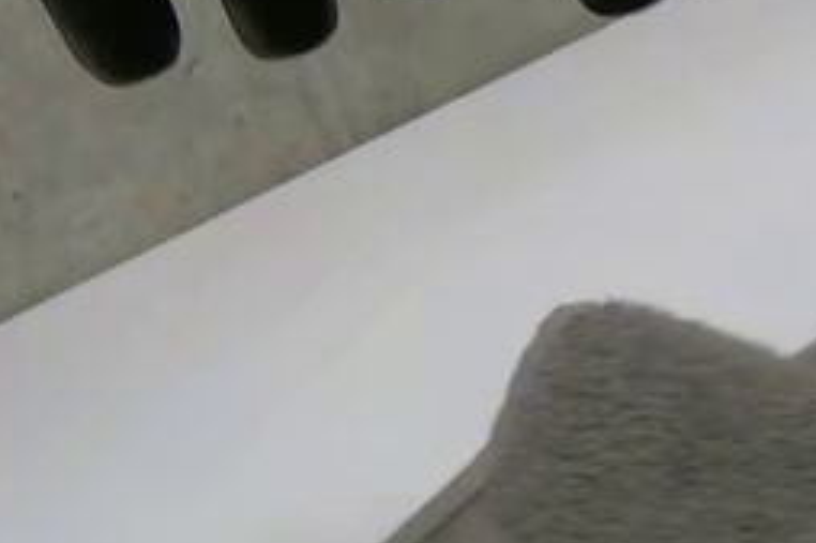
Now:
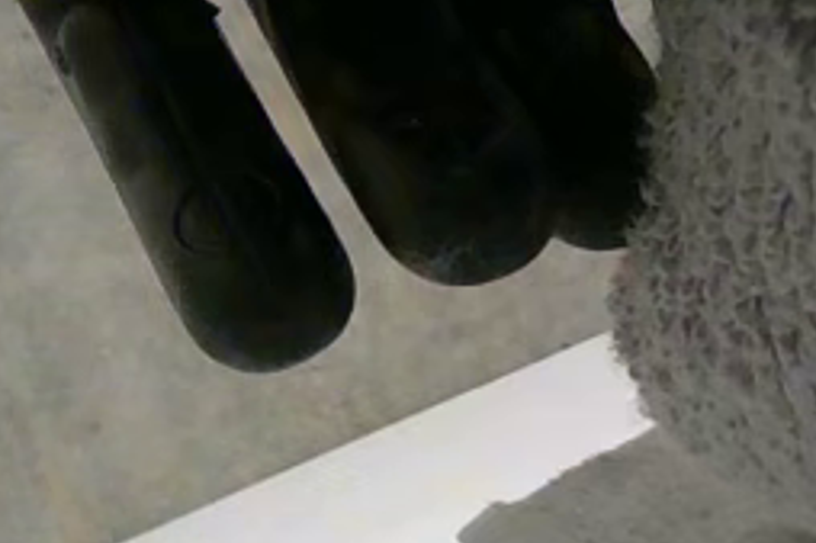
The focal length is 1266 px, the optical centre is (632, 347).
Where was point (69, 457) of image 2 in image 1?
out of view
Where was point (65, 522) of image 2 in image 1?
out of view
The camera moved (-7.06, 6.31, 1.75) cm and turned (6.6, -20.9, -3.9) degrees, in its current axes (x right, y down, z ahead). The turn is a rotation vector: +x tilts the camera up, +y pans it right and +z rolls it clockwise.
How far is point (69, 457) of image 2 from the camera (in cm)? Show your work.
Match in image 1: out of view, so can't triangulate
Depth ~ 59.1 cm
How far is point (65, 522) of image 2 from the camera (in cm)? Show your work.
Match in image 1: out of view, so can't triangulate
Depth ~ 59.6 cm
